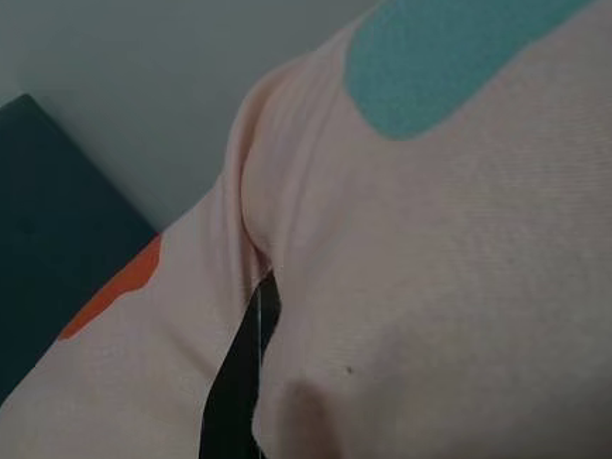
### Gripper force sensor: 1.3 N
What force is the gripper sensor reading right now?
The gripper force sensor reads 1.3 N.

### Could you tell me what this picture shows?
It is a dim close-up of pale pinkish fabric with coloured patches, with a dark flat-looking area and a plain greyish background behind it.

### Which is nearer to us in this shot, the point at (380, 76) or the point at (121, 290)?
the point at (380, 76)

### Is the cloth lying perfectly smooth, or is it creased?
Creased and bunched up

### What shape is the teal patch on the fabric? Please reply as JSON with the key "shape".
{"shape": "rounded blob"}

